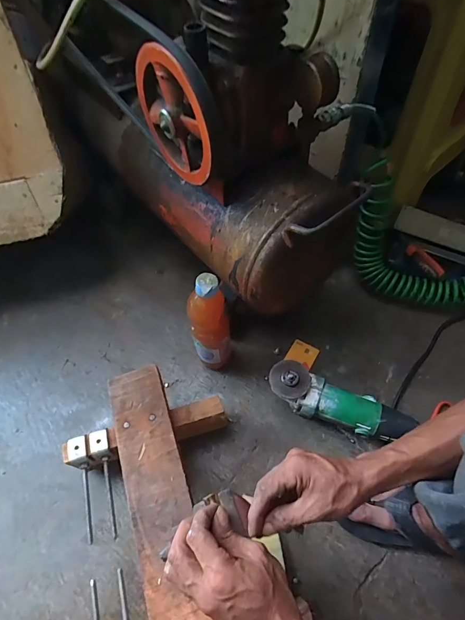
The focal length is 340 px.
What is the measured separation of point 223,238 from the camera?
1.708 feet

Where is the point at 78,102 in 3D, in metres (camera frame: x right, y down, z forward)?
(-0.304, -0.407, 0.728)

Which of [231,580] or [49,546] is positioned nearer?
[231,580]

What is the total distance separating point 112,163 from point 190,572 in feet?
2.276

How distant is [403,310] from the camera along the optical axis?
29.28 inches

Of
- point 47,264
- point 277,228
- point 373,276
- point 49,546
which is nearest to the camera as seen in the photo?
point 277,228

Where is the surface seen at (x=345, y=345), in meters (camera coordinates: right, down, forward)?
(0.239, 0.078, 0.703)

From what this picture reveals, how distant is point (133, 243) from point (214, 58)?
505mm

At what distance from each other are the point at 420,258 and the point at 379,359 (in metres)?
0.242

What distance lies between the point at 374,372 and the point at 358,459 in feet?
1.061

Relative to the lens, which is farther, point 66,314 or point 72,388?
point 66,314

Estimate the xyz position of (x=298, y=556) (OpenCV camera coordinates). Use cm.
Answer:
(10.1, 37.5, 49.3)

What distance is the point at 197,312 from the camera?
529 millimetres

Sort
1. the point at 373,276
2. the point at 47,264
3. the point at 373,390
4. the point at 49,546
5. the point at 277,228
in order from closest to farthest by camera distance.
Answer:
the point at 277,228 < the point at 49,546 < the point at 373,390 < the point at 373,276 < the point at 47,264

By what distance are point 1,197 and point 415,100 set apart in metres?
1.050

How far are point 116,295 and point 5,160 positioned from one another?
0.298 metres

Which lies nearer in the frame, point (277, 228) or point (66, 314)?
point (277, 228)

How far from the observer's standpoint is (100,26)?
1.882ft

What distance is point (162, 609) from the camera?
386mm

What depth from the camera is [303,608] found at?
15.90 inches

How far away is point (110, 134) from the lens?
2.252 feet

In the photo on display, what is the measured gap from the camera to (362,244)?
70.2cm

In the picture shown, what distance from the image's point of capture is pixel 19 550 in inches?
20.27
